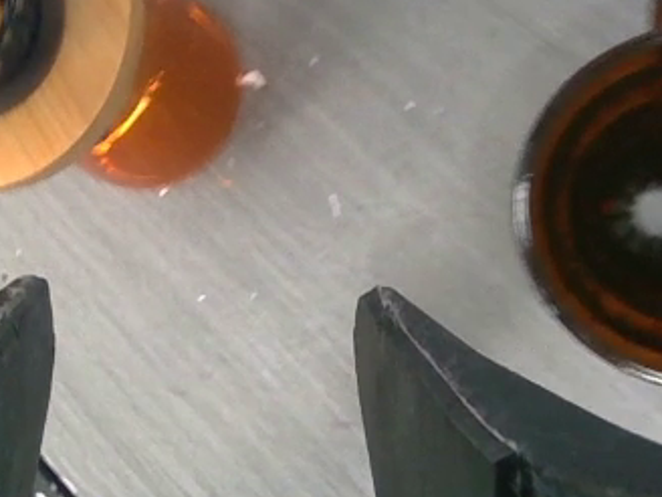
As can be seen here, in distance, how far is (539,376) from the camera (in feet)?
1.159

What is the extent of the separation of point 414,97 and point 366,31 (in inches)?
1.38

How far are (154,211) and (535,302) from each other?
0.164 m

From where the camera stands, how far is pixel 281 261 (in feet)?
1.223

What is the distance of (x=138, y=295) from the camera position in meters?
0.385

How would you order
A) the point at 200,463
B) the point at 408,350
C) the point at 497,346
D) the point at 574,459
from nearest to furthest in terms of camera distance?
1. the point at 574,459
2. the point at 408,350
3. the point at 497,346
4. the point at 200,463

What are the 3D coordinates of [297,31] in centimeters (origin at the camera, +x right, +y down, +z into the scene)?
(-1.5, -9.3, 37.1)

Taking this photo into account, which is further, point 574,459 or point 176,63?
point 176,63

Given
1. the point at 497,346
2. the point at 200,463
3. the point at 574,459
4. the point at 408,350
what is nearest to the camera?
the point at 574,459

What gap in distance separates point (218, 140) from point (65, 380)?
131 mm

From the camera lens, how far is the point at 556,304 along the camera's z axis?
0.271 metres

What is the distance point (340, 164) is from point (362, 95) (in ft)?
0.098

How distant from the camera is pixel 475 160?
0.357 metres

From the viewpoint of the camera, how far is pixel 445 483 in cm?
9.5

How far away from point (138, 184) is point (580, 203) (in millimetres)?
184

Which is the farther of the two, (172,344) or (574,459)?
(172,344)

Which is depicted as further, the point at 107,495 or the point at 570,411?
the point at 107,495

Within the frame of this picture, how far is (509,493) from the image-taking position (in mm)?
75

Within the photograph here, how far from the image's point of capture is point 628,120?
0.300 meters

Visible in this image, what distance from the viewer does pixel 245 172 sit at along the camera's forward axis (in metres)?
0.376

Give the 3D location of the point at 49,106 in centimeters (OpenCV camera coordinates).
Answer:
(-8.0, -4.0, 23.9)

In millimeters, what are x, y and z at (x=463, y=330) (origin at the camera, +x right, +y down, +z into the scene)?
(51, 32, 359)

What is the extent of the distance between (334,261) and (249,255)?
0.121 feet
